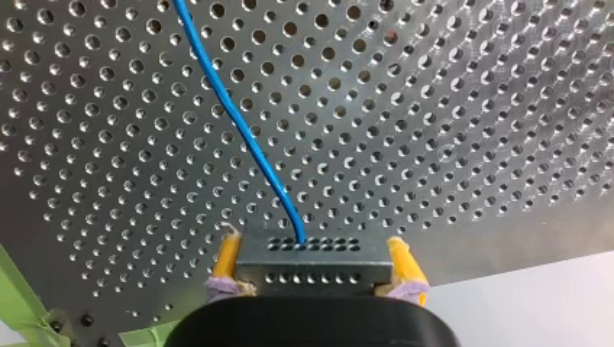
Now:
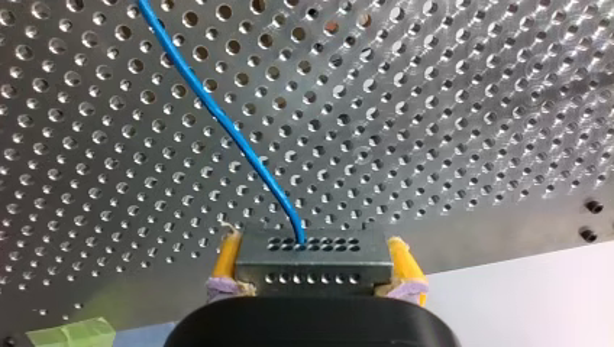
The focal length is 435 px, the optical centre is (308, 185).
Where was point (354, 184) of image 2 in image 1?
[384, 192]
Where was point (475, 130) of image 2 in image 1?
[503, 138]
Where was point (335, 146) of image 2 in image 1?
[365, 158]
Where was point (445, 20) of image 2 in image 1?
[468, 34]
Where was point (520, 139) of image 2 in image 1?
[548, 145]
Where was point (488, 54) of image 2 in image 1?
[512, 64]
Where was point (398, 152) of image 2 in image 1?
[427, 161]
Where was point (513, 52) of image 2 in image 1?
[537, 61]
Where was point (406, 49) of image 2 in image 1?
[431, 63]
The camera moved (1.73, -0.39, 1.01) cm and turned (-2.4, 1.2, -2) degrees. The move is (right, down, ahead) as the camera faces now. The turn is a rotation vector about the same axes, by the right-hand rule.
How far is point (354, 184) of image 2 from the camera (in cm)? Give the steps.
In image 1: (384, 192)
Lens distortion: small
With the camera's turn undone = (384, 192) rotated by (2.4, -1.2, 2) degrees = (375, 176)
Parallax in x = 375 - 354 = 21 px
Pixels from centre = 375 - 308 = 67 px
Depth = (focal length * move right - pixels from centre * move ahead) / parallax = (435 * 1.73 - 67 * 1.01) / 21 = (752.55 - 67.67) / 21 = 684.88 / 21 = 32.6 cm
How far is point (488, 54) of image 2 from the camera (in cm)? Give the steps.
In image 1: (512, 64)
Lens distortion: small
With the camera's turn undone = (512, 64) rotated by (2.4, -1.2, 2) degrees = (508, 53)
Parallax in x = 508 - 488 = 20 px
Pixels from centre = 508 - 308 = 200 px
Depth = (focal length * move right - pixels from centre * move ahead) / parallax = (435 * 1.73 - 200 * 1.01) / 20 = (752.55 - 202) / 20 = 550.55 / 20 = 27.5 cm
